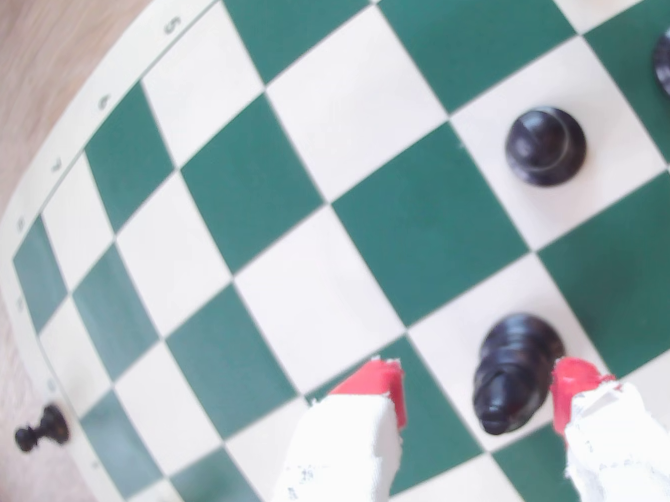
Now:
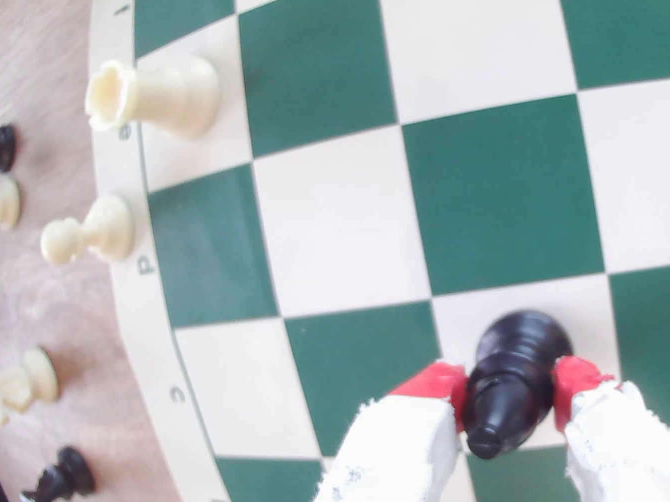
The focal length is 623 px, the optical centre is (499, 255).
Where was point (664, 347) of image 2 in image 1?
out of view
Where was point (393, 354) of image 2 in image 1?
out of view
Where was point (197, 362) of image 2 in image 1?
out of view
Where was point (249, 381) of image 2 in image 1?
out of view
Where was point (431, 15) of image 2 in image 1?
[271, 471]
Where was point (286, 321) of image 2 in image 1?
out of view
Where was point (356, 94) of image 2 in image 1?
out of view
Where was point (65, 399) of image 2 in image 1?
out of view
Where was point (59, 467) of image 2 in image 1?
out of view
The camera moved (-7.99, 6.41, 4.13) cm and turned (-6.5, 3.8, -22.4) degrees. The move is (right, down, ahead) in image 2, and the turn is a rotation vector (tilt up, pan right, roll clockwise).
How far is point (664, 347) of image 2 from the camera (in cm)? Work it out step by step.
Same point in image 1: out of view, so can't triangulate
Depth: about 12.4 cm
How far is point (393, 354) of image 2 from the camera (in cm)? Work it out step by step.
Same point in image 1: out of view, so can't triangulate
Depth: about 13.3 cm
